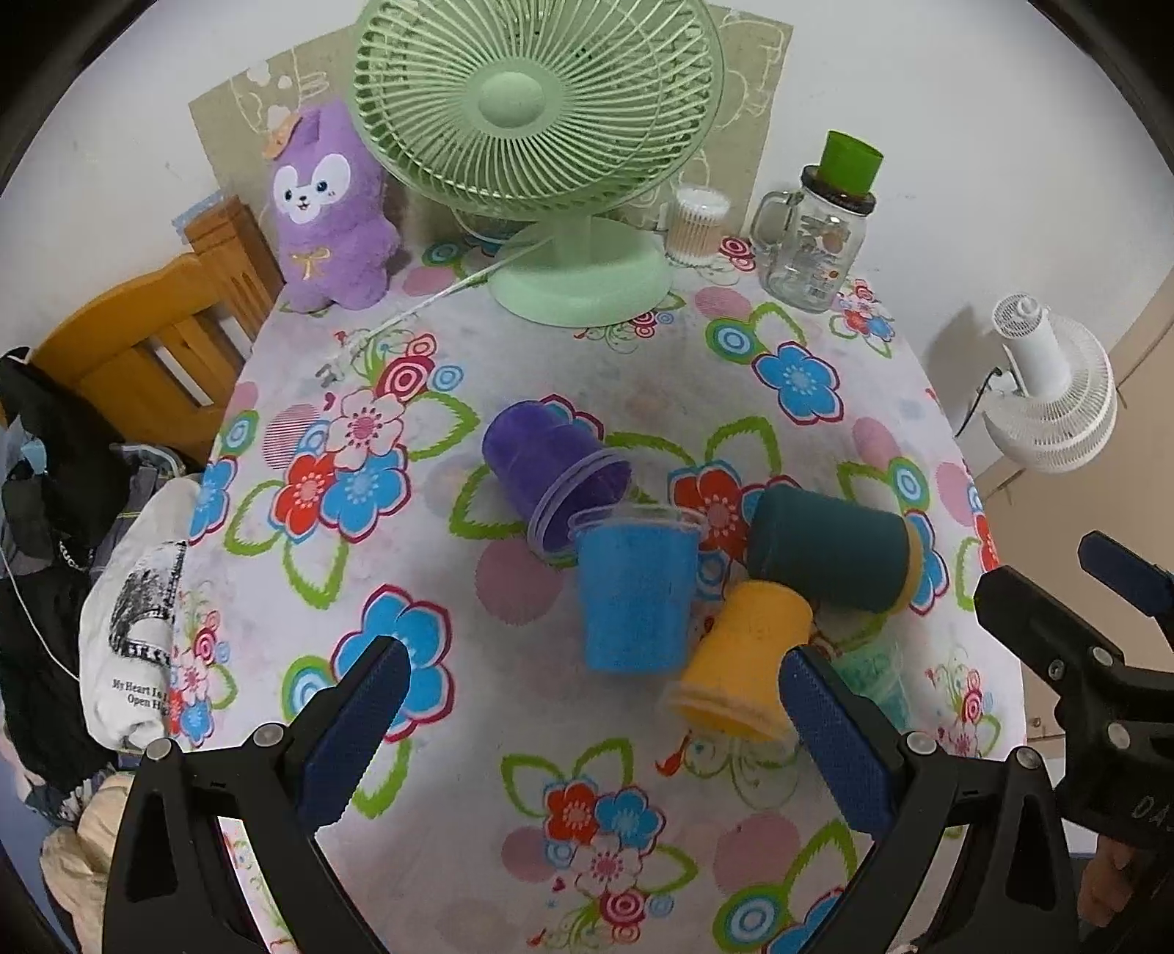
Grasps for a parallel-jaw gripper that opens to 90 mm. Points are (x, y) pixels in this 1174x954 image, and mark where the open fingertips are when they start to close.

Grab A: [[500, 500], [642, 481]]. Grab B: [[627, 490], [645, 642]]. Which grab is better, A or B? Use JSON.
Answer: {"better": "A", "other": "too_narrow"}

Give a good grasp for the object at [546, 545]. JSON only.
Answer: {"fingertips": [[507, 531], [648, 472]]}

